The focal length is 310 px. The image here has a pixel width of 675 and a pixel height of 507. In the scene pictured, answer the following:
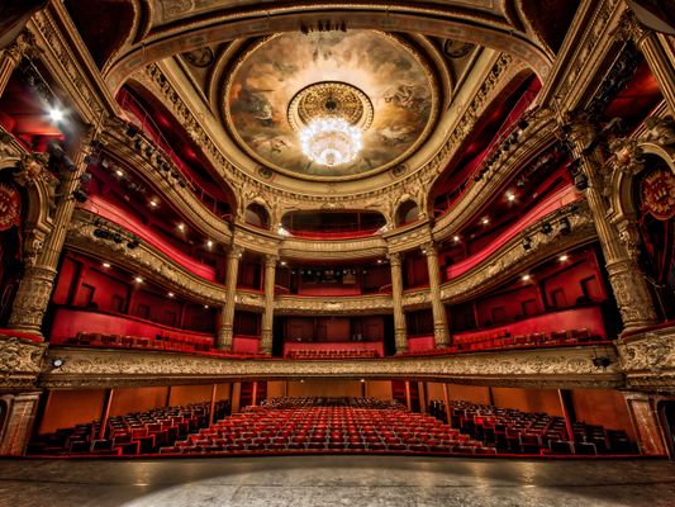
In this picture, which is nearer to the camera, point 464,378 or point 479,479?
point 479,479

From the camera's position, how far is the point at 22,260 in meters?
5.54

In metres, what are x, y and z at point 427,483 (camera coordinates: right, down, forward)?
(0.86, 2.23, 3.01)

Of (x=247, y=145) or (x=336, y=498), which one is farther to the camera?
(x=247, y=145)

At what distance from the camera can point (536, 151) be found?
28.7 feet

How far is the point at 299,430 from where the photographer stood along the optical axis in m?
6.17

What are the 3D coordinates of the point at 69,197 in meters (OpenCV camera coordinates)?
(-5.71, -1.19, 6.32)

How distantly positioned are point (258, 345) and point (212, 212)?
6852mm

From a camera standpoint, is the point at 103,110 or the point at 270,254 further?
the point at 270,254

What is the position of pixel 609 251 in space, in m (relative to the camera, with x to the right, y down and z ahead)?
(5.14, -0.03, 5.99)

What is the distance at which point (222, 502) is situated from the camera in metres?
2.51

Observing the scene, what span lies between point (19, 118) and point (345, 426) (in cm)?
930

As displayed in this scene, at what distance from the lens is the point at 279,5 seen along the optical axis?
22.7ft

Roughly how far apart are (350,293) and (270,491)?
1489 cm

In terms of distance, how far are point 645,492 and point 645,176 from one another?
16.3ft

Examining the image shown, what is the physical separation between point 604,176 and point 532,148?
2.75 m

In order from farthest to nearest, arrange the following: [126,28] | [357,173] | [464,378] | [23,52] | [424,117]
[357,173] → [424,117] → [464,378] → [126,28] → [23,52]

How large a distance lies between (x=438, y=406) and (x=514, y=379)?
5.47m

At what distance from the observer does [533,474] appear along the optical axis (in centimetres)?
338

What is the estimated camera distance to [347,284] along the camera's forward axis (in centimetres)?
1782

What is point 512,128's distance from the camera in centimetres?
907

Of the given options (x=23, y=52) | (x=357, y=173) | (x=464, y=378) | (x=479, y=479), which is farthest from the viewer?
(x=357, y=173)

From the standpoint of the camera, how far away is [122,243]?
28.1ft
